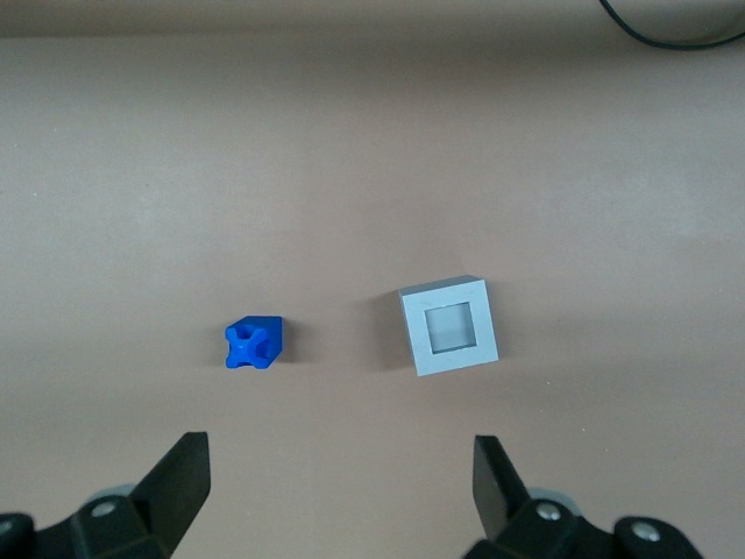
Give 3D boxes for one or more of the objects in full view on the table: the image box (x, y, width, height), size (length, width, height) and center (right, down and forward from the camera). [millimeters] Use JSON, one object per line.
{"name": "small blue block", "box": [225, 316, 58, 53], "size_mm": [51, 51, 96], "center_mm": [-131, 68, 515]}

